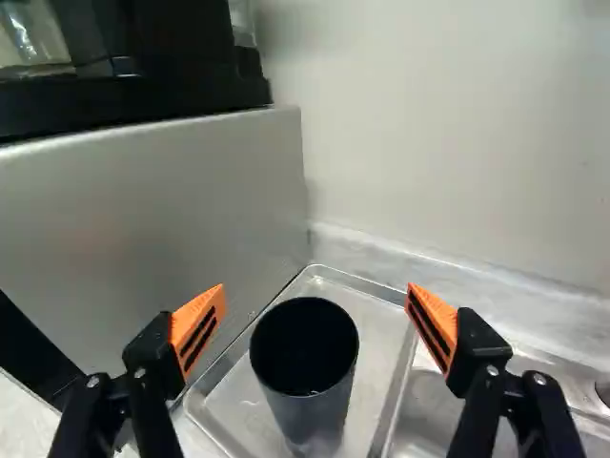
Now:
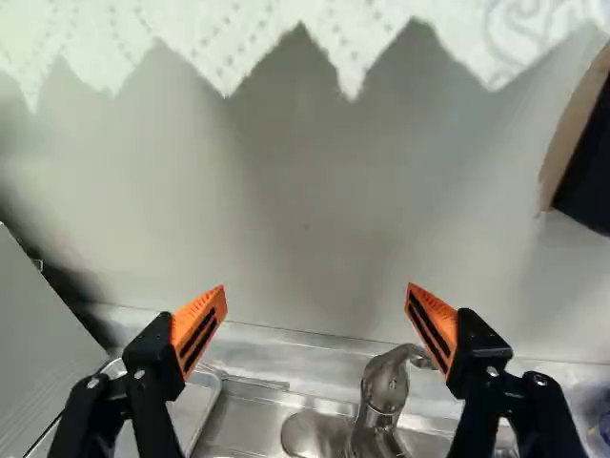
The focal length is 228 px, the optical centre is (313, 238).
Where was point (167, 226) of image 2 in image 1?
[430, 131]
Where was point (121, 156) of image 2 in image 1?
[424, 49]
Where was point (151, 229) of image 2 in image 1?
[408, 134]
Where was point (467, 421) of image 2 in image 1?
on the gripper
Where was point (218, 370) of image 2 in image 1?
hidden
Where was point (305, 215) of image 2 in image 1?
out of view
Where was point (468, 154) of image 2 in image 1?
out of view
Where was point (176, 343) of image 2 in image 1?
on the gripper
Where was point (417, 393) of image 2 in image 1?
out of view
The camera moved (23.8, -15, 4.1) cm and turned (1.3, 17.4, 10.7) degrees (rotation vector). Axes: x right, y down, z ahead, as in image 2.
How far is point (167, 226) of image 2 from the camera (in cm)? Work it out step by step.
Match in image 1: (430, 131)
Lens distortion: small
With the camera's turn undone = (430, 131) rotated by (-1.3, -17.4, -10.7) degrees = (333, 134)
Shift in x = 333 - 167 = 166 px
Pixels from centre = 333 - 313 = 20 px
Depth = (focal length * move right - pixels from centre * move ahead) / shift = (228 * 23.8 - 20 * 4.1) / 166 = (5426.4 - 82) / 166 = 5344.4 / 166 = 32.2 cm
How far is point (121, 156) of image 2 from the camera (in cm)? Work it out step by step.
Match in image 1: (424, 49)
Lens distortion: small
With the camera's turn undone = (424, 49) rotated by (-1.3, -17.4, -10.7) degrees = (314, 61)
Shift in x = 314 - 121 = 193 px
Pixels from centre = 314 - 313 = 1 px
Depth = (focal length * move right - pixels from centre * move ahead) / shift = (228 * 23.8 - 1 * 4.1) / 193 = (5426.4 - 4.1) / 193 = 5422.3 / 193 = 28.1 cm
